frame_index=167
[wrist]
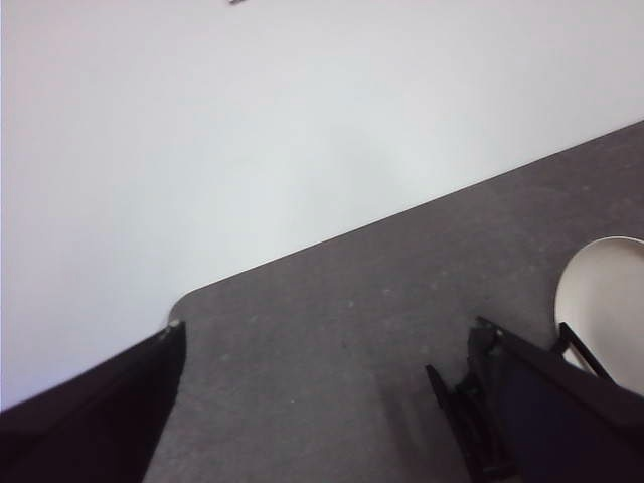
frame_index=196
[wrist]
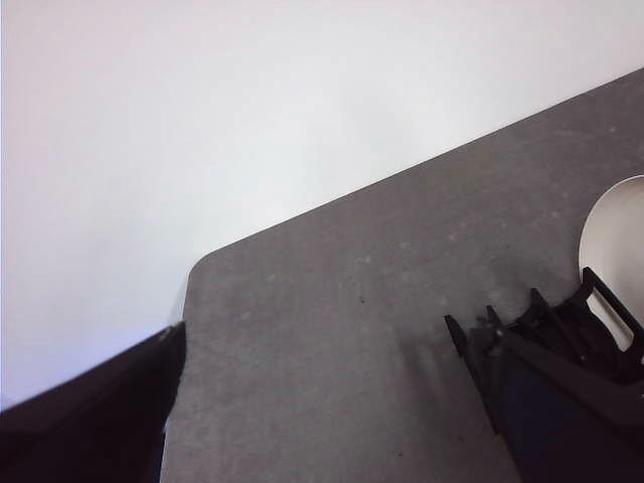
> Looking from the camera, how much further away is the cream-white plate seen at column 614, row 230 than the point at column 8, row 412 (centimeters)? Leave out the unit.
45.7
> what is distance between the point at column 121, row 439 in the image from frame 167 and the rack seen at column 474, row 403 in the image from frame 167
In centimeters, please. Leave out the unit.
54.1
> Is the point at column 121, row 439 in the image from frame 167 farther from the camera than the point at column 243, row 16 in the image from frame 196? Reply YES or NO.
NO
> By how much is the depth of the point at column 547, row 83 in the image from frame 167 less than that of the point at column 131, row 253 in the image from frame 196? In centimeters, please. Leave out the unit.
12.7
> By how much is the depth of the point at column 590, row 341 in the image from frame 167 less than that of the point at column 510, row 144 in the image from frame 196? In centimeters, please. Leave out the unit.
30.2
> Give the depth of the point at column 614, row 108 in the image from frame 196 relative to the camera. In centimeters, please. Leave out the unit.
81.5
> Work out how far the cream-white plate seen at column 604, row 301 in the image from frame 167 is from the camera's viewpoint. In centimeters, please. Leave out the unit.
54.3
